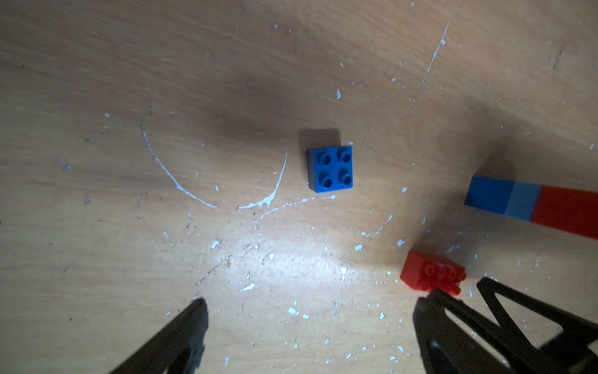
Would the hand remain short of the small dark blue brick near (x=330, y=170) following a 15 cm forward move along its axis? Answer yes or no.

No.

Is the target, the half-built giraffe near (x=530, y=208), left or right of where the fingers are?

Right.

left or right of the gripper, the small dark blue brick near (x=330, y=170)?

Right.

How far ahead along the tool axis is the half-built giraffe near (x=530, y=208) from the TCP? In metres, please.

About 0.093 m.

